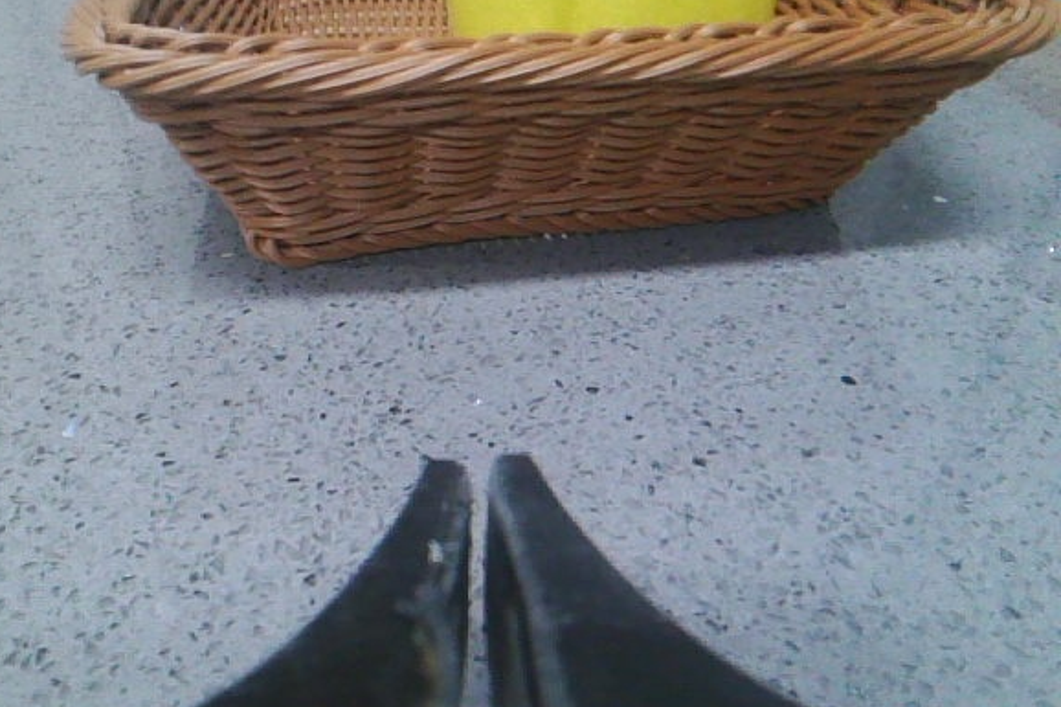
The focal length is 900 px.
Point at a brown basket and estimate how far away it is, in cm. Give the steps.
Location: (329, 144)
Edges: (105, 85), (964, 85)
Span in pixels = 964 - 105 = 859 px
Physical span ≈ 19.5 cm
Depth = focal length × physical span / span in pixels = 900 × 19.5 / 859 = 20.4 cm
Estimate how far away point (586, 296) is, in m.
0.235
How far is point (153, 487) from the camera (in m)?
0.180
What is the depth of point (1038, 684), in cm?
14.7
